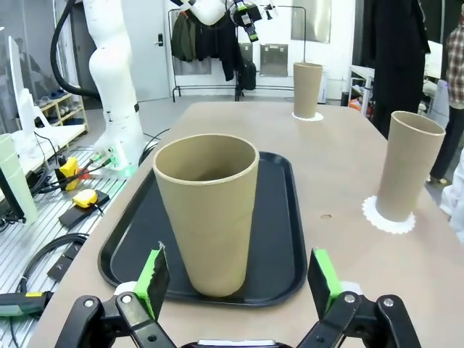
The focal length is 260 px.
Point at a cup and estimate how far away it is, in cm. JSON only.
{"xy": [205, 172], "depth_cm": 26.3}
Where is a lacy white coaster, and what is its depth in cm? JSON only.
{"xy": [394, 228], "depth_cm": 34.8}
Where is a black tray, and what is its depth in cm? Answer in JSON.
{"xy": [278, 264], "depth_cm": 30.8}
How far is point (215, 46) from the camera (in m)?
3.31
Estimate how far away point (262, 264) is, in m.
0.31
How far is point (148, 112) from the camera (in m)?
3.53
